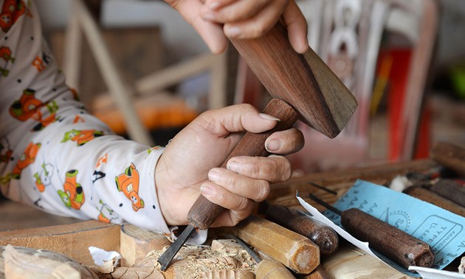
Estimate how far from the lens pixel (25, 111) is. Answer in mm. A rough figure will do. Just the number.
842

What's the distance from my viewpoint to the wooden tool handle near (243, 147)? Answer in mm. A rough figure will do. Just the number.
701

Is pixel (139, 153) less than 1000mm out from the lens? Write 1 for yes and 0 for no.
1

